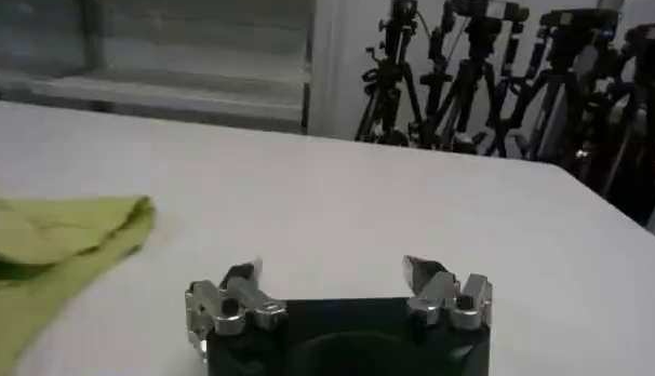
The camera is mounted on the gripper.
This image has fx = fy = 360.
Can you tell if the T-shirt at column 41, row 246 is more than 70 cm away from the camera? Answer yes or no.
no
